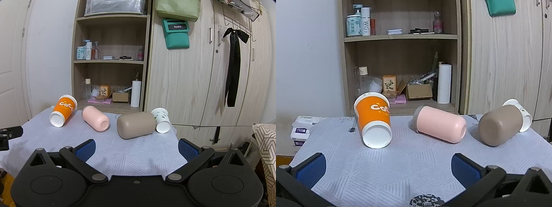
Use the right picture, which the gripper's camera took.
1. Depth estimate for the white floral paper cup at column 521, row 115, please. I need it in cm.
Its depth is about 38.8 cm.
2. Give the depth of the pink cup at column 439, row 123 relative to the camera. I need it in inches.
Depth: 16.2 in.
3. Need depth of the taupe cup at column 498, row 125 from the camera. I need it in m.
Roughly 0.355 m from the viewpoint.
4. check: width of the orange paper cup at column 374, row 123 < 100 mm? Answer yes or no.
Yes.
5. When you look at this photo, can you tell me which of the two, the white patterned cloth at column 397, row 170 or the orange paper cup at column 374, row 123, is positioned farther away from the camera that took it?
The orange paper cup, I'd say.
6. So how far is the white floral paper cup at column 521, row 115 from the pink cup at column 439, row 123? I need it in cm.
Roughly 20.9 cm in a straight line.
